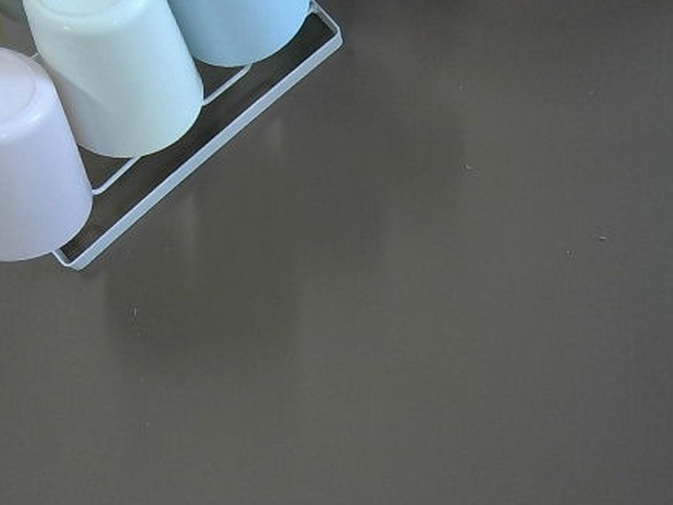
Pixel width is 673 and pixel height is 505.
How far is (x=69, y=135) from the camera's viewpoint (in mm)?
339

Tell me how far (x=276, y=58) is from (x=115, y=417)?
24.3cm

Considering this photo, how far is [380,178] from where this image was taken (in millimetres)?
438

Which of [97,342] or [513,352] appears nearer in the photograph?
[513,352]

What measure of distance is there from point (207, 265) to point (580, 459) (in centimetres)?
24.5

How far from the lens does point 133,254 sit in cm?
44.8

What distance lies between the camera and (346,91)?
45.3 centimetres

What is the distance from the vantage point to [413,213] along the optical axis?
431mm

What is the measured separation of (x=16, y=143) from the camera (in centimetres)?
30.8

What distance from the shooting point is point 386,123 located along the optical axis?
0.445 metres

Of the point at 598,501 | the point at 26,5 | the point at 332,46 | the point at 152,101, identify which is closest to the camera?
the point at 26,5

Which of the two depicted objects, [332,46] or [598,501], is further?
[332,46]

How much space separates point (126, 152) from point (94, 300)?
0.126m

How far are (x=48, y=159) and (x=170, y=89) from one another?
0.065 metres

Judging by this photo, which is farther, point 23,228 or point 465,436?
point 465,436

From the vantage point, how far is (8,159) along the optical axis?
311 millimetres

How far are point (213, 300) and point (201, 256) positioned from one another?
1.15 inches

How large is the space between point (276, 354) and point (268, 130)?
141 millimetres

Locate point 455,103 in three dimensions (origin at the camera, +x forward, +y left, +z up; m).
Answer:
(0.442, -0.074, 0.093)

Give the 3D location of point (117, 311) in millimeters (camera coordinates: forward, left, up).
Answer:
(442, 135, -36)

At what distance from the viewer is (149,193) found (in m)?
0.453

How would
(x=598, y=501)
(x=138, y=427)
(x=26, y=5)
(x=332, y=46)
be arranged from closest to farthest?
(x=26, y=5) → (x=598, y=501) → (x=138, y=427) → (x=332, y=46)

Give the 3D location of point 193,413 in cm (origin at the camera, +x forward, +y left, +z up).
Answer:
(42.3, 8.4, -9.5)
